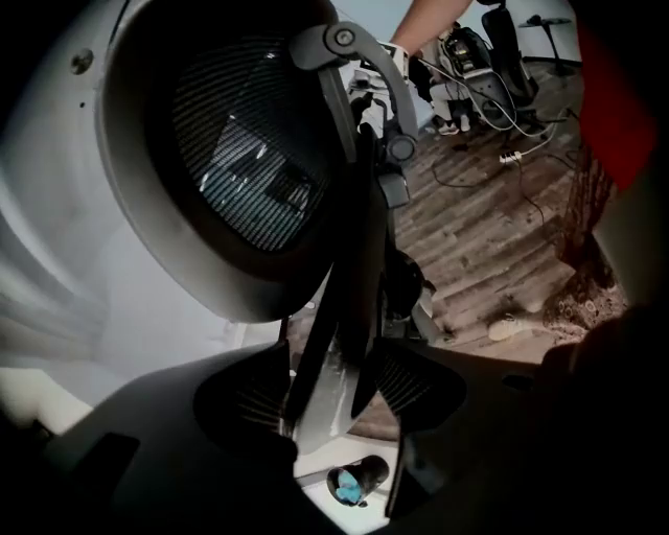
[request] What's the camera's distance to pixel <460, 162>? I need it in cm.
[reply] About 109.3 cm from the camera.
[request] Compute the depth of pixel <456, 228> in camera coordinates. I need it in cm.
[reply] I'd say 97.4 cm.
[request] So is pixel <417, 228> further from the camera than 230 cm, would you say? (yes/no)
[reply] no
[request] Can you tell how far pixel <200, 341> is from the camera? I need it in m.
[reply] That's 1.480 m.
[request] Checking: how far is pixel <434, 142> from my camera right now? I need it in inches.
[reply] 57.0 in or so.
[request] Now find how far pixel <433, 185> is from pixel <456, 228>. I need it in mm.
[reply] Approximately 589 mm.
